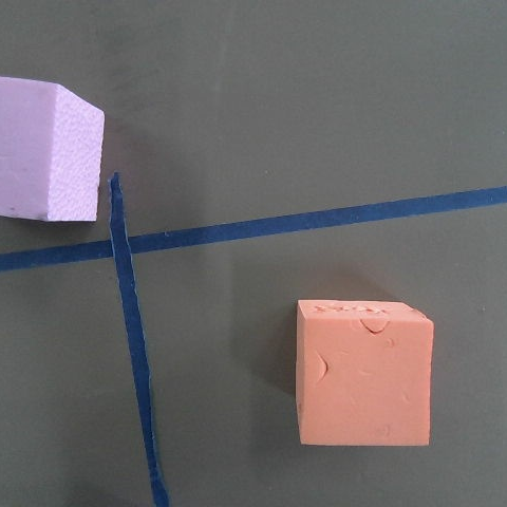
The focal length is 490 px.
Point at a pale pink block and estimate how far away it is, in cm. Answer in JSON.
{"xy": [31, 134], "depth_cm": 21.1}
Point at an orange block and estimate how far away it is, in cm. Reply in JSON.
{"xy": [364, 351], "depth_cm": 22.5}
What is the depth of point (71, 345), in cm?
27.6
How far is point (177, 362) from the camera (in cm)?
28.0
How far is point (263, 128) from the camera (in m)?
0.275
